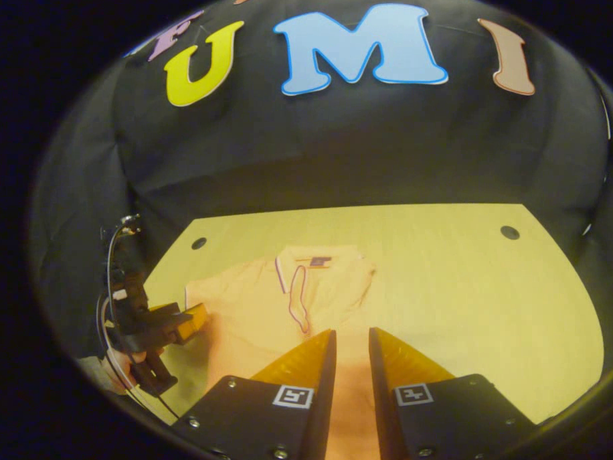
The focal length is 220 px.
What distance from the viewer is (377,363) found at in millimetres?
87

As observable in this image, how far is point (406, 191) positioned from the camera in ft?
1.674

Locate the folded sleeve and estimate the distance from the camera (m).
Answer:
(351, 292), 0.329 m

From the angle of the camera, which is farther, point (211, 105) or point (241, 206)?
point (241, 206)

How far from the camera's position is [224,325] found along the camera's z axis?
0.333 meters

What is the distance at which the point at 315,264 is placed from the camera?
419mm

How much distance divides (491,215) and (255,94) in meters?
0.707

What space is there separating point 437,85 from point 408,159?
0.226 metres

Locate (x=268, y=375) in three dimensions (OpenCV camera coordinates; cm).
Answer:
(-2.4, 8.0, 8.3)

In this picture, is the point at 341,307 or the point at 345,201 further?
the point at 345,201

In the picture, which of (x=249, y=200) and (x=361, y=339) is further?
(x=249, y=200)

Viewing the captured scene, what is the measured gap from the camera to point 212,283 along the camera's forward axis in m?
0.429

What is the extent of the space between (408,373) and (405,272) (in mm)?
312

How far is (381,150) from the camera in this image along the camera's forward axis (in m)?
0.450

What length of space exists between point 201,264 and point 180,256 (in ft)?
0.406

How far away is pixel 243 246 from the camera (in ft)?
1.750

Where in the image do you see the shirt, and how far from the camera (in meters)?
(249, 294), 0.385 meters

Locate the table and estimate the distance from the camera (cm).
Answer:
(457, 294), 27.4 cm

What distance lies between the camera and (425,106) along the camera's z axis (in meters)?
0.343

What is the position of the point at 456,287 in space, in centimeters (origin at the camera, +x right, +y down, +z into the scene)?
(25.1, 11.2, 28.7)
